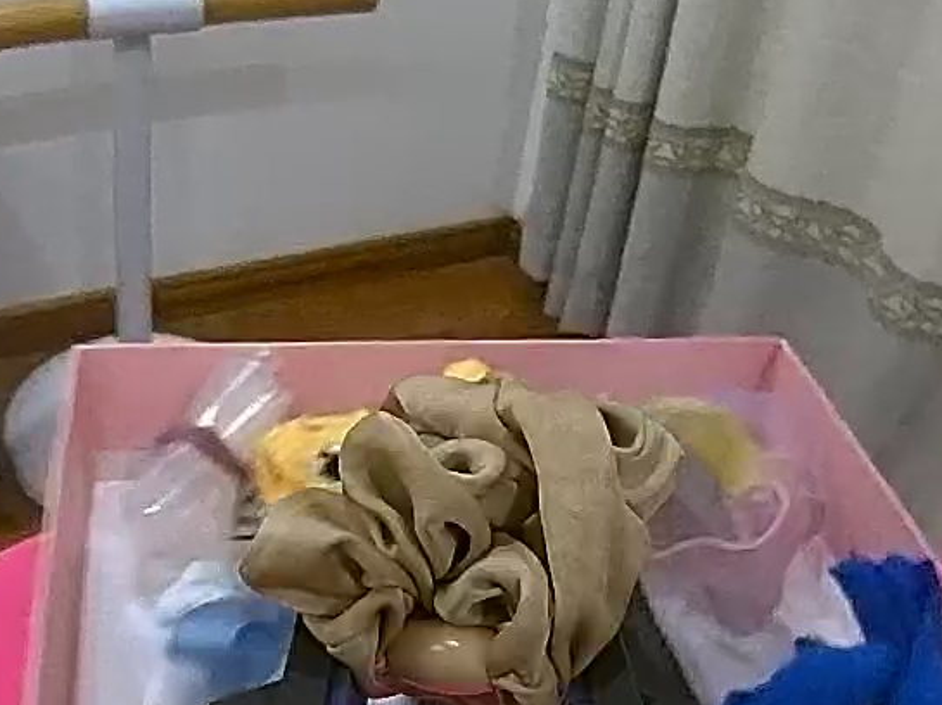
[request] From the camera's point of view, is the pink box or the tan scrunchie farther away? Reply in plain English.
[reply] Of the tan scrunchie and the pink box, the camera is farther from the pink box.
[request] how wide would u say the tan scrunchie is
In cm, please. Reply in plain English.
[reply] The breadth of the tan scrunchie is about 3.0 centimeters.
